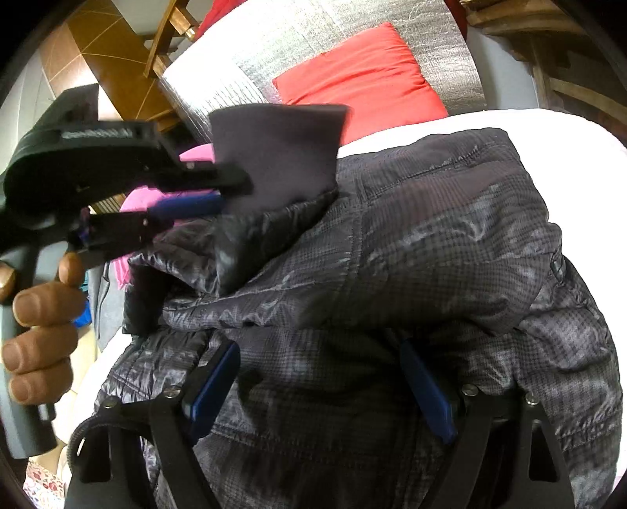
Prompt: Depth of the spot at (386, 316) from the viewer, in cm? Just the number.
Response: 10.7

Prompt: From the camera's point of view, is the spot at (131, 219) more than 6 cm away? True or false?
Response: True.

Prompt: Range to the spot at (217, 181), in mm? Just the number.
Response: 139

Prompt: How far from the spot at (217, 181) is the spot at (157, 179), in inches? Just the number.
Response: 1.6

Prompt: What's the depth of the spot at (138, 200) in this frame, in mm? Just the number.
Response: 385

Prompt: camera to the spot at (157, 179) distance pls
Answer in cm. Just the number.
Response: 11.0

